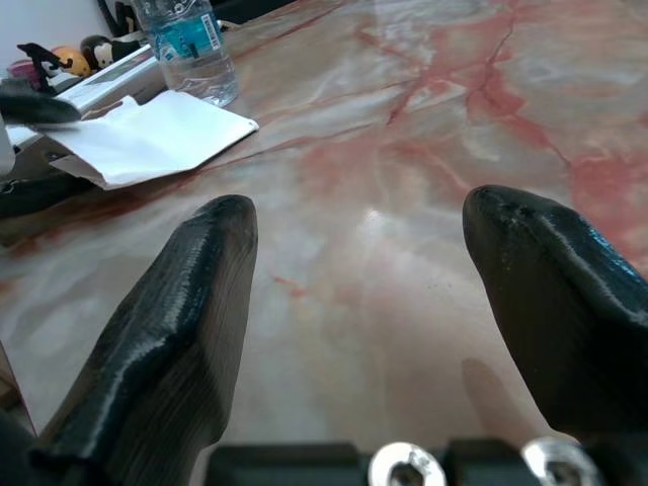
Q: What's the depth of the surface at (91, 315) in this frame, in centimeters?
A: 16.6
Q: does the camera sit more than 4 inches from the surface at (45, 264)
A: yes
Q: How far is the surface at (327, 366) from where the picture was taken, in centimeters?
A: 12.2
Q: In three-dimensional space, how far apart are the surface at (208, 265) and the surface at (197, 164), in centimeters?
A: 19.4
